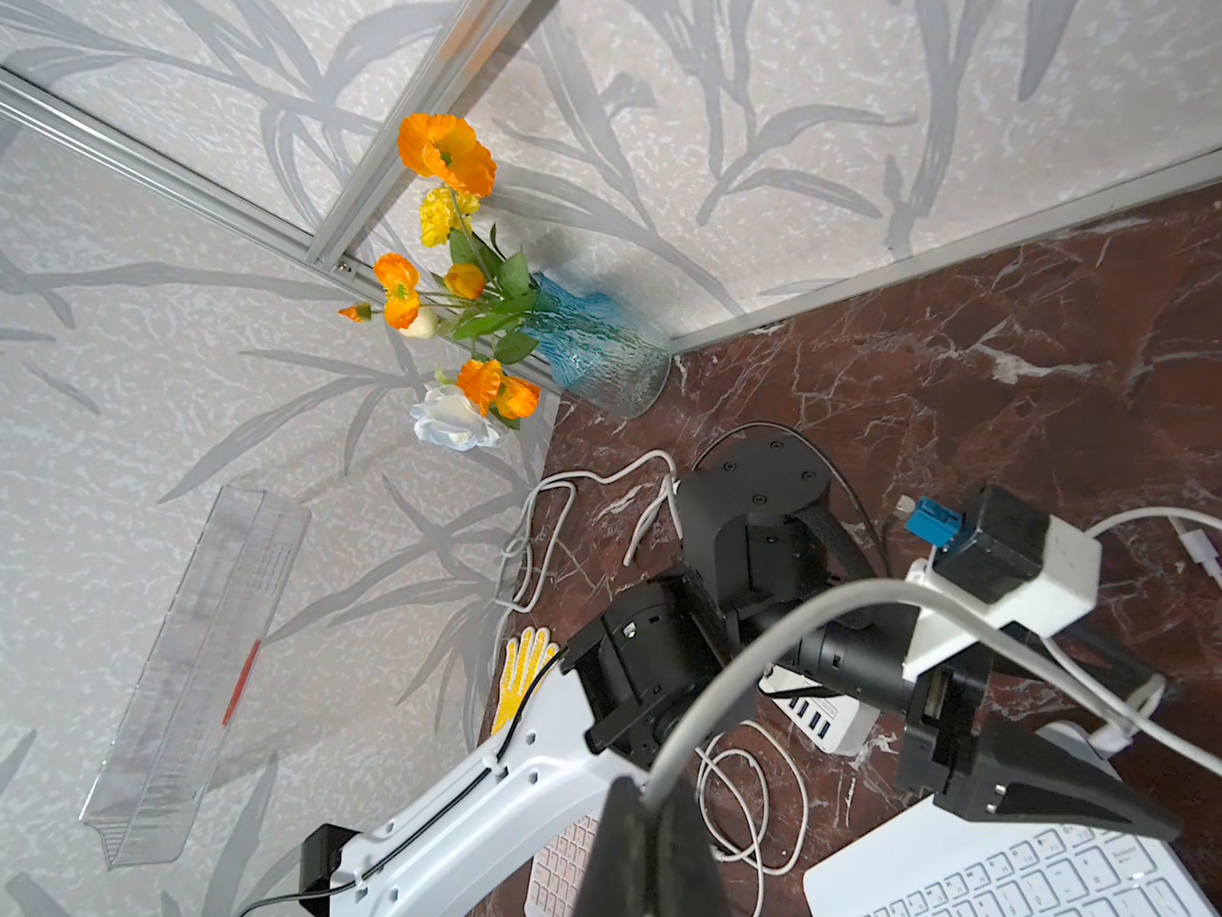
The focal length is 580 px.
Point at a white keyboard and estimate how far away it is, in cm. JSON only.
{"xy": [944, 902], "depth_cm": 35.6}
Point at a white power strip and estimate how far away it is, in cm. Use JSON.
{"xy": [834, 721], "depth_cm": 42.8}
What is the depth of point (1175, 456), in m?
0.353
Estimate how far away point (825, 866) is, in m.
0.421
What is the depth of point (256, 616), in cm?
71.9
